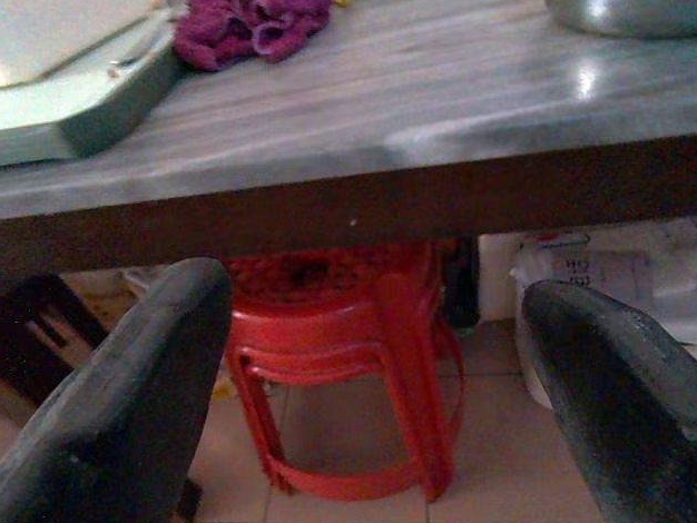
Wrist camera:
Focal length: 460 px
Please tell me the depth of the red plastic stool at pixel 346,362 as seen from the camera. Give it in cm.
55.5 cm.
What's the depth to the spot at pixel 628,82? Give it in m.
0.234 m.
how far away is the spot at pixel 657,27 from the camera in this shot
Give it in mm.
239 mm.
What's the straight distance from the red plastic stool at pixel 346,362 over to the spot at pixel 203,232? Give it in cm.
32.3 cm.
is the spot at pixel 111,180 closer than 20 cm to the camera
Nope.
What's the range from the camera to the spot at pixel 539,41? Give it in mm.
295 mm.
